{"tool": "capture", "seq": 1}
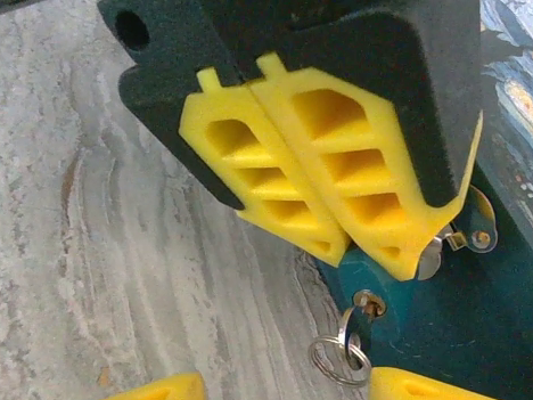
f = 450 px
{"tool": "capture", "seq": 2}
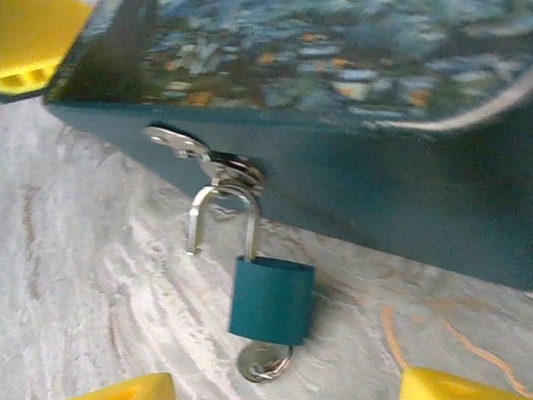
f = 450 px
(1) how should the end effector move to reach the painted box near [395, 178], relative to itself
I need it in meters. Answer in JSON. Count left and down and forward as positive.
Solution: {"left_m": -0.020, "down_m": -0.045, "forward_m": 0.008}
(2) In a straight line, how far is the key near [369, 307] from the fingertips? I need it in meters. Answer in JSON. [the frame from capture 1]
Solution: {"value_m": 0.034}
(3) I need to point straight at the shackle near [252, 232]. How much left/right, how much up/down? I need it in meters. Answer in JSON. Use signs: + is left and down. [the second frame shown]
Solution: {"left_m": 0.010, "down_m": -0.013}
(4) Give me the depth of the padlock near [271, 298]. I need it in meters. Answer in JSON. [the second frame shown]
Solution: {"value_m": 0.131}
